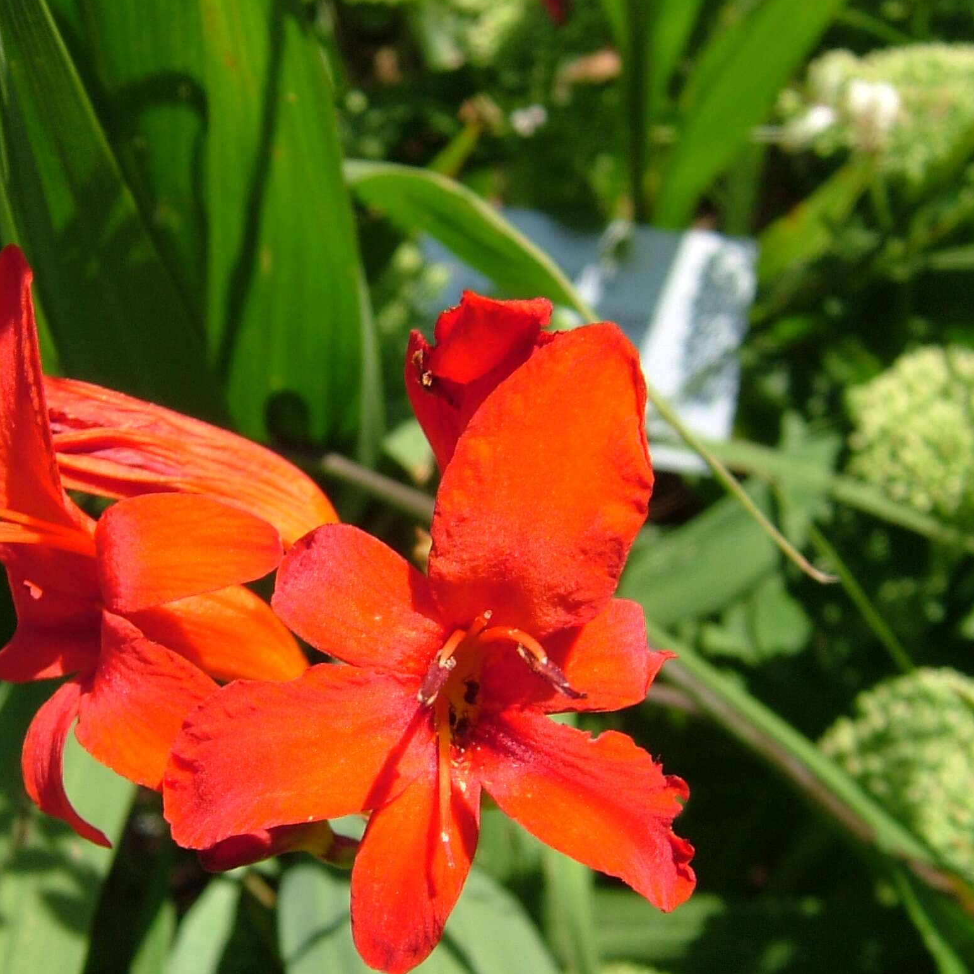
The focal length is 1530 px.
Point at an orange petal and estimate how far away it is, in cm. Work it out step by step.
Position in the image: (546, 489)
Opposite edges: (496, 618), (610, 324)
Apparent size = √((610 - 496)² + (618 - 324)²) = 315 px
Real size ≈ 3.0 cm
Depth = focal length · real size / apparent size = 1530 · 3.0 / 315 = 14.6 cm
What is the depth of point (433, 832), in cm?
15.0
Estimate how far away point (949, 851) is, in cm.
24.5
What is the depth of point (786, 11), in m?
0.278
